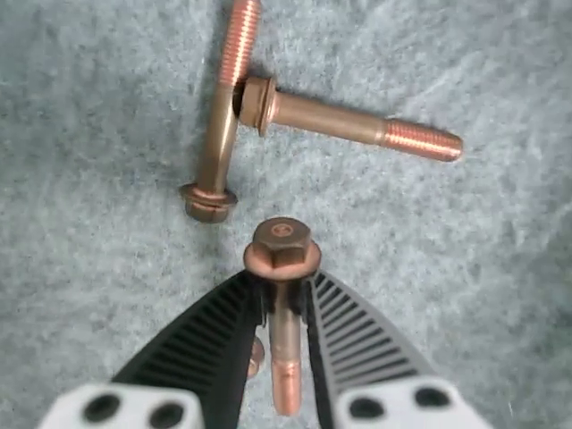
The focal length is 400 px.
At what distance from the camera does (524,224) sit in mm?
150

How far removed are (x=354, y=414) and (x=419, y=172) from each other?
9.6 centimetres

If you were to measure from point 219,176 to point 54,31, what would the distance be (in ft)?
0.23

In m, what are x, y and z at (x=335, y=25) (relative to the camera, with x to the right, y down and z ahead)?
(0.016, -0.060, 0.128)

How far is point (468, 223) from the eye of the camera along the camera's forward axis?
151 mm

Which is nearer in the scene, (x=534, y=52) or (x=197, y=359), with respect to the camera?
(x=197, y=359)

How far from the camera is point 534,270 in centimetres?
15.7

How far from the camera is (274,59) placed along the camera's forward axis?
0.13 metres

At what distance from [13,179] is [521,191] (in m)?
0.19

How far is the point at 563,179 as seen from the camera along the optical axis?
0.14 metres

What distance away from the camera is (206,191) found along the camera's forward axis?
0.458 feet

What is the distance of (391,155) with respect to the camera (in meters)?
0.14

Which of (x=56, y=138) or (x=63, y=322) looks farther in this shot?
(x=63, y=322)

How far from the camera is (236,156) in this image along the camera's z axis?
0.480 feet

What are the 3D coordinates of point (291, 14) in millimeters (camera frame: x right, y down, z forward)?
(2, -63, 127)

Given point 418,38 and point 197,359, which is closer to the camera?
point 197,359

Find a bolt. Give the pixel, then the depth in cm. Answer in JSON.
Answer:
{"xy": [284, 255], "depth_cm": 11.1}

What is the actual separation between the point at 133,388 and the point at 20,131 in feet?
0.38
